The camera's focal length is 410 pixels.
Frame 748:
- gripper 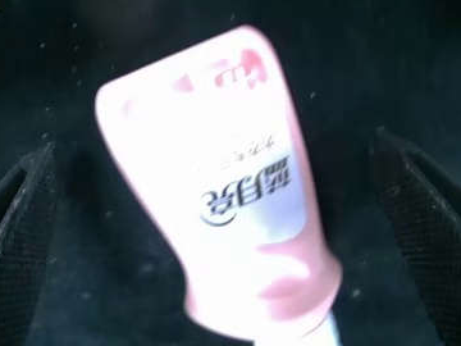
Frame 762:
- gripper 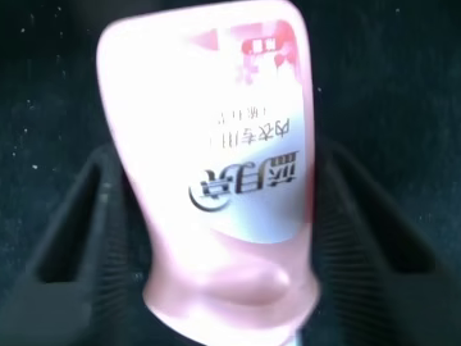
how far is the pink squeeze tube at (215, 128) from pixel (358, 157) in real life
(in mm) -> 66
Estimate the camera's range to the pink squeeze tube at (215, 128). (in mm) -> 94
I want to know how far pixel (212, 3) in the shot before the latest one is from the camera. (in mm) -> 134
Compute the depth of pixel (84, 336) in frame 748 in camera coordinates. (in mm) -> 146
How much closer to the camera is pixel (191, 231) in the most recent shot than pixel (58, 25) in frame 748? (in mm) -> 21
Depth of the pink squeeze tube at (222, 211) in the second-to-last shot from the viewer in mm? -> 119
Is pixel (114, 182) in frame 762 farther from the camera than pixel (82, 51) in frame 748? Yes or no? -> no
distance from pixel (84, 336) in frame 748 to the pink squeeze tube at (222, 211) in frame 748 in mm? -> 75
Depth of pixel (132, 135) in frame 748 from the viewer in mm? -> 111
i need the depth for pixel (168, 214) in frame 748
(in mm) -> 120
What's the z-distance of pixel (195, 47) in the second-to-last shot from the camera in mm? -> 110
